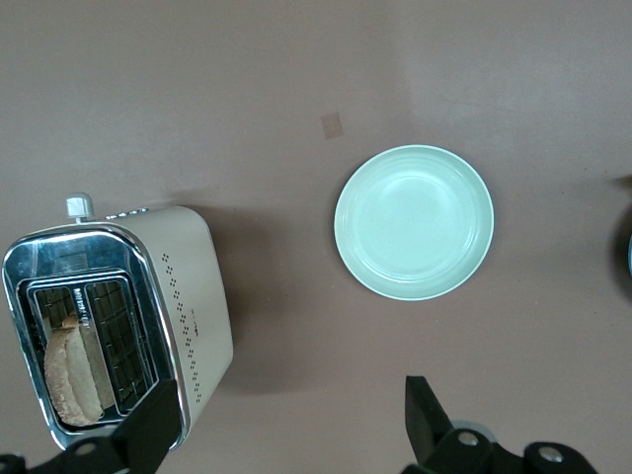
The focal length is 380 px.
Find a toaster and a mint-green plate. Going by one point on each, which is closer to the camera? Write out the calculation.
Toaster: at (136, 276), depth ≈ 35.1 cm
Mint-green plate: at (413, 222), depth ≈ 49.9 cm
Comparison: 35.1 < 49.9
Closer to the camera: toaster
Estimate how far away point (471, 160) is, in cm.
48.7
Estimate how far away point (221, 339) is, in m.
0.490
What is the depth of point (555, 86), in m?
0.464
